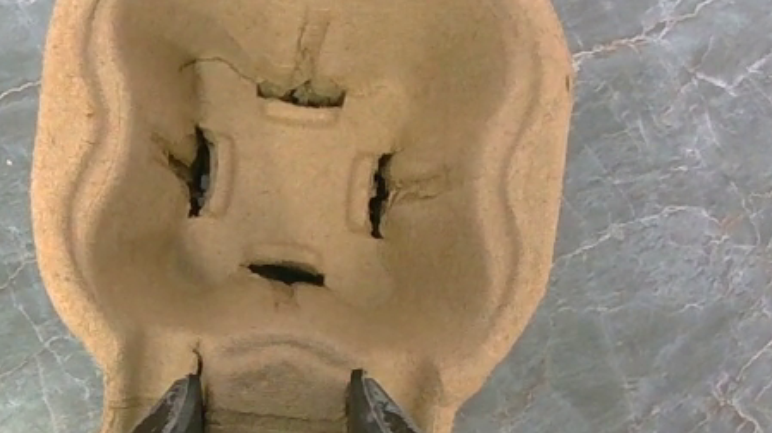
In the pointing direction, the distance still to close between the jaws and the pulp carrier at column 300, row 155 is 68 mm.
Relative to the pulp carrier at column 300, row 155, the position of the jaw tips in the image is lower.
